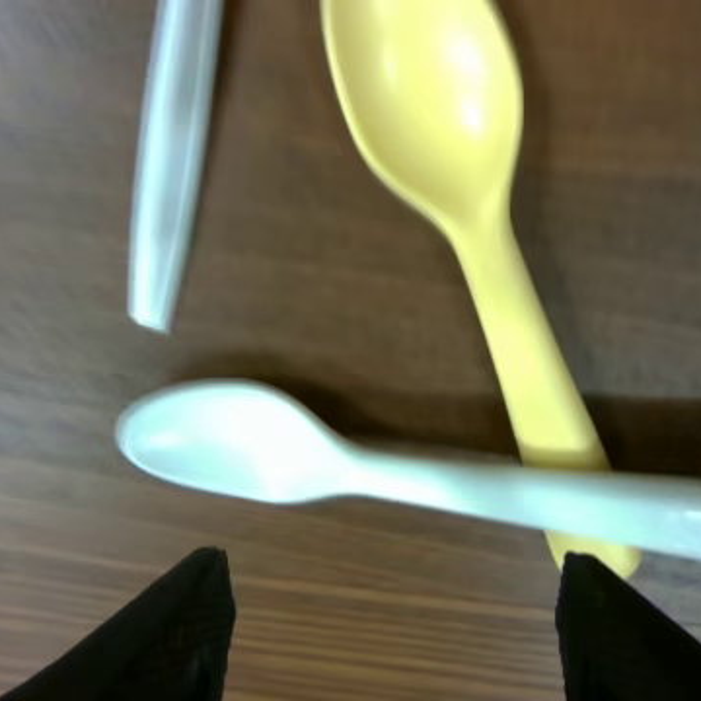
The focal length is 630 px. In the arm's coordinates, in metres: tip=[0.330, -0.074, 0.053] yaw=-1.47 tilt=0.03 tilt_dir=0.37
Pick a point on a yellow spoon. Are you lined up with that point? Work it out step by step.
Yellow spoon: pixel (423, 61)
Going straight down, the gripper lands at: (396, 390)
Gap right in the picture ≈ 0.004 m
Gap up in the picture ≈ 0.072 m
Picture right, in the arm's axes = (cos(yaw), sin(yaw)) = (cos(-1.47), sin(-1.47)) = (0.101, -0.995)
Picture up, in the arm's axes = (-sin(yaw), cos(yaw)) = (0.995, 0.101)
Move = gap right × picture right + gap up × picture up = 0.004 × (0.101, -0.995) + 0.072 × (0.995, 0.101) = (0.072, 0.003) m
Goal = tip + move = (0.330, -0.074) + (0.072, 0.003) = (0.402, -0.071) m
Length of the move = √(0.072² + 0.003²) = 0.072 m
Lined up (within 0.02 m)? 0.072 ≥ 0.02, so no
